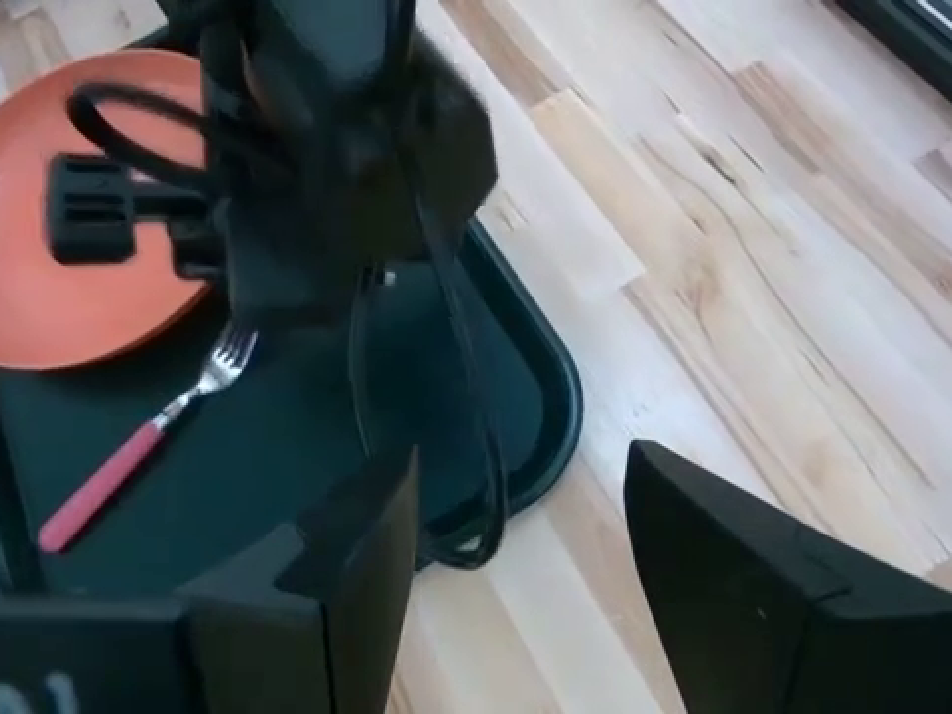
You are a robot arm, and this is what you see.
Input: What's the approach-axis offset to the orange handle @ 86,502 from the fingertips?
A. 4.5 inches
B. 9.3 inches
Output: B.
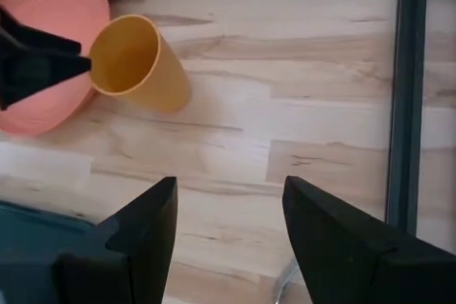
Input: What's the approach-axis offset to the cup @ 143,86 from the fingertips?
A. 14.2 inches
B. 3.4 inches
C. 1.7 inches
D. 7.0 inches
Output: D.
